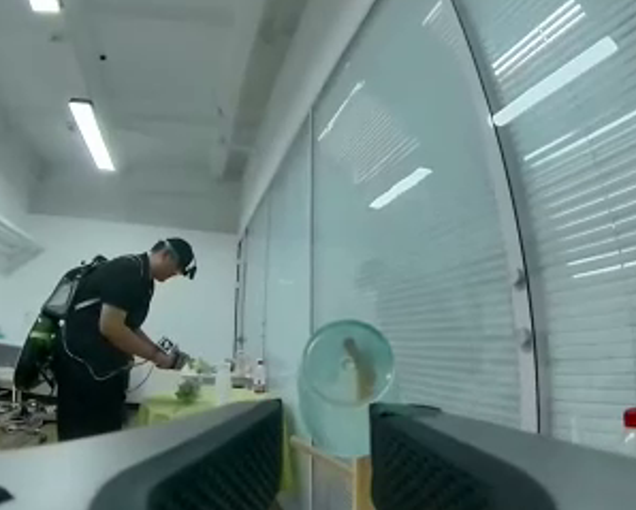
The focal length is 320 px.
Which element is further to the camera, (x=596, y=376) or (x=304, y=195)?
(x=304, y=195)

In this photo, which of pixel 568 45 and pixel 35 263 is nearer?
pixel 568 45

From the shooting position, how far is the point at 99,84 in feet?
8.559

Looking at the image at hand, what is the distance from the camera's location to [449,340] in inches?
27.11

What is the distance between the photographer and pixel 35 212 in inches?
139.46

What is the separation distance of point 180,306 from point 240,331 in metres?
0.911

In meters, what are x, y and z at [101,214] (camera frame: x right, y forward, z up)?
(-2.888, 3.839, 0.518)

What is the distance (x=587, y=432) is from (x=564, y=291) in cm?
23.1

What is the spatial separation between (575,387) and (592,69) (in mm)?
528

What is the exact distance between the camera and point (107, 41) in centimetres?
221.6

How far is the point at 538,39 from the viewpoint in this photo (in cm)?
48.5

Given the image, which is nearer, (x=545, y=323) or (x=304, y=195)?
(x=545, y=323)

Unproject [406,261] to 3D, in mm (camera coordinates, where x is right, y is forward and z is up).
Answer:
(243, 870, -18)

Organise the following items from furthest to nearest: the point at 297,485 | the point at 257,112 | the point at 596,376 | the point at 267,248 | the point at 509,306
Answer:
1. the point at 257,112
2. the point at 267,248
3. the point at 297,485
4. the point at 509,306
5. the point at 596,376

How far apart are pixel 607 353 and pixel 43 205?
530.7 cm

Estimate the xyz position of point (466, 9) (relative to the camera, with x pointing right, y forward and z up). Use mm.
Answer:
(385, 667, 636)

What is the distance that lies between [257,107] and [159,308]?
267.4 cm

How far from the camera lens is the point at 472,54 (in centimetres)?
64.4

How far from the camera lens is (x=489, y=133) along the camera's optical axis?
0.599 meters

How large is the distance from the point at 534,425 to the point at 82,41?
349.9 cm

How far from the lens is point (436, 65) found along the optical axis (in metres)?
0.778

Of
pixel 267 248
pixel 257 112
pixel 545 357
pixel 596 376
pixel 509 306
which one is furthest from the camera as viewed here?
pixel 257 112

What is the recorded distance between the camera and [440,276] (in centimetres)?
73.6
